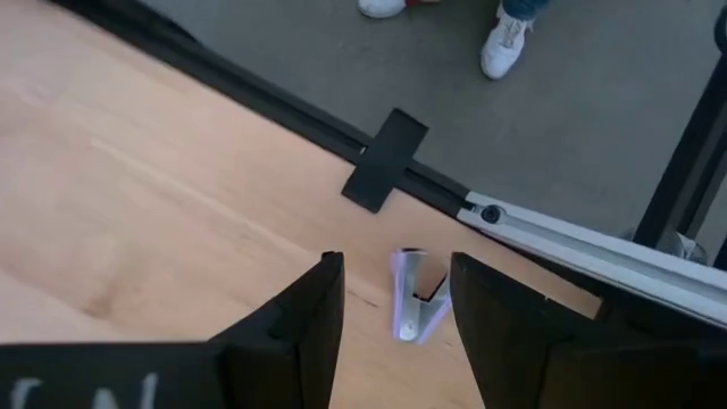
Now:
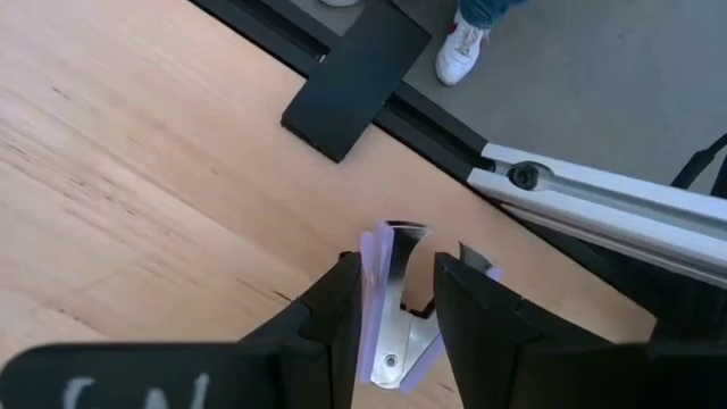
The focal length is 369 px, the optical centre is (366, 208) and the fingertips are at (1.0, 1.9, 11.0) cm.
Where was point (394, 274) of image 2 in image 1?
[408, 277]
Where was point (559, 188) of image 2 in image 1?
[512, 222]
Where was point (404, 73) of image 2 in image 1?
[412, 154]
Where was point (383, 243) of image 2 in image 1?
[401, 262]
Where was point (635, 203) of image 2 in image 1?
[563, 236]
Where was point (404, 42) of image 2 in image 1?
[411, 135]
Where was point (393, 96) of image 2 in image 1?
[407, 168]
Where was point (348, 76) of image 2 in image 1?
[378, 162]
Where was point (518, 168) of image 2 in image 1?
[487, 209]
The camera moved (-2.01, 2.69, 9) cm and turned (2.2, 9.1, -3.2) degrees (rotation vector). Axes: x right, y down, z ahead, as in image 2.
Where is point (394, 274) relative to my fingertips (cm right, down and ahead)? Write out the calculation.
In image 1: (408, 277)
Lens distortion: small
Without the rotation = (408, 277) rotated by (-2.2, -9.1, 3.2) degrees = (345, 292)
Shift in x = 345 − 394 = -49 px
Pixels from centre = 345 − 366 = -21 px
Depth = (focal length × move right − pixels from centre × move ahead) ÷ shift = (369 × (-2.01) − (-21) × 9) ÷ (-49) = (-741.69 − (-189)) ÷ (-49) = -552.69 ÷ (-49) = 11.3 cm
Right of the camera = (x − centre x) × depth ÷ focal length = (394 − 366) × 11.3 ÷ 369 = 0.9 cm
Down from the camera = (y − centre y) × depth ÷ focal length = (274 − 208) × 11.3 ÷ 369 = 2.0 cm
Offset = (right, down, depth) − fingertips = (0.9, 2.0, 11.3) − (1.0, 1.9, 11.0) = (-0.1, 0.1, 0.3) cm
Between the fingers? yes
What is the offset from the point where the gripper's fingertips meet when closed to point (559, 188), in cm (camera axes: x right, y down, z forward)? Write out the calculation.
In image 1: (512, 222)
Lens distortion: small
Without the rotation = (512, 222) rotated by (-2.2, -9.1, 3.2) degrees = (447, 241)
Shift in x = 447 − 559 = -112 px
Pixels from centre = 447 − 366 = 81 px
Depth = (focal length × move right − pixels from centre × move ahead) ÷ shift = (369 × (-2.01) − 81 × 9) ÷ (-112) = (-741.69 − 729) ÷ (-112) = -1470.69 ÷ (-112) = 13.1 cm
Right of the camera = (x − centre x) × depth ÷ focal length = (559 − 366) × 13.1 ÷ 369 = 6.9 cm
Down from the camera = (y − centre y) × depth ÷ focal length = (188 − 208) × 13.1 ÷ 369 = -0.7 cm
Offset = (right, down, depth) − fingertips = (6.9, -0.7, 13.1) − (1.0, 1.9, 11.0) = (5.9, -2.6, 2.1) cm
Between the fingers? no
